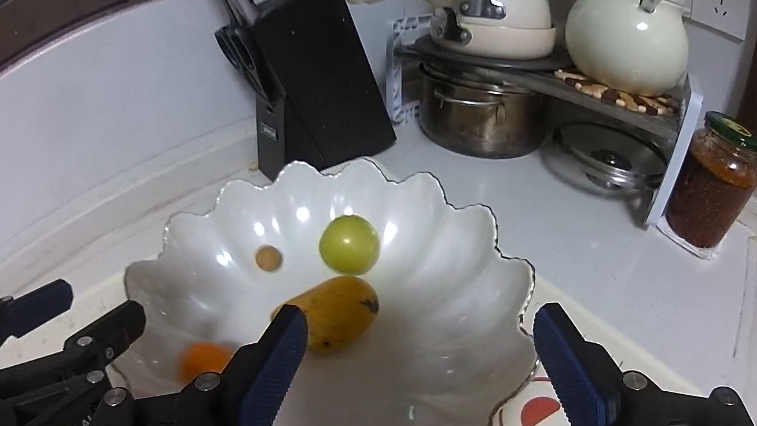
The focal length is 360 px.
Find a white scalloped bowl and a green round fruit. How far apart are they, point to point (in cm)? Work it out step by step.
White scalloped bowl: at (462, 253), depth ~ 27.0 cm
Green round fruit: at (350, 245), depth ~ 26.6 cm
Gap in the image plane ~ 8.5 cm
Depth gap = 27.0 - 26.6 = 0.4 cm
Distance = sqrt(gap in the image plane**2 + depth gap**2) = sqrt(8.5**2 + 0.4**2) = 8.5 cm
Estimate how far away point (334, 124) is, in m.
0.392
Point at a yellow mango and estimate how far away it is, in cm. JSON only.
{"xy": [338, 317], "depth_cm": 21.9}
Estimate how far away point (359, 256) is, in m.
0.268
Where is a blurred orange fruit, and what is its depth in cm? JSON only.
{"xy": [204, 362], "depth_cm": 18.3}
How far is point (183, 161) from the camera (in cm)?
37.6
